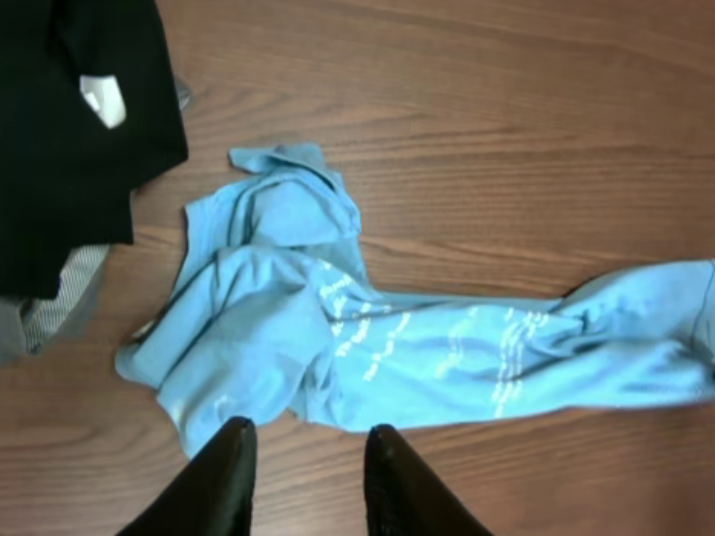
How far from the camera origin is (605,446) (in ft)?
1.788

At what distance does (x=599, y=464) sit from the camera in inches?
21.37

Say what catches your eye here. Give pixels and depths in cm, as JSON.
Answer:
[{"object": "blue shirt", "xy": [437, 349], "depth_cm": 45.7}]

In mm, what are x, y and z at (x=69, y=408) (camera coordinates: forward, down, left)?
(371, 110, 226)

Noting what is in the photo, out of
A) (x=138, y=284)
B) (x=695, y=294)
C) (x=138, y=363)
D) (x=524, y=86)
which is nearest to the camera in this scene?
(x=138, y=363)

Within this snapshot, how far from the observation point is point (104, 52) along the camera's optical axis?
0.291 meters

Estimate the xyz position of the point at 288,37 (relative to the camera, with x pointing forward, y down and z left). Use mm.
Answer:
(430, -202, 61)

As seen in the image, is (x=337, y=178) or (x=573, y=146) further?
(x=573, y=146)

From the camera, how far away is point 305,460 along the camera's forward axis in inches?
17.16

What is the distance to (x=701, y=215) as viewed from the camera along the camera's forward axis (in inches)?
23.19

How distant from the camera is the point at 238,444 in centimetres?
7.8

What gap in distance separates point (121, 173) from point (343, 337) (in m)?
0.212

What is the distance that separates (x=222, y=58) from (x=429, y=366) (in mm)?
322

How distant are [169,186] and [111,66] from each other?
0.117 m

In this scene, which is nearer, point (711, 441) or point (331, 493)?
point (331, 493)

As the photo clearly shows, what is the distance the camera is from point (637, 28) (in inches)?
22.00

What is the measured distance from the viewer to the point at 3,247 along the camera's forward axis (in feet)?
0.819

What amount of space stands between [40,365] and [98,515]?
0.129 meters
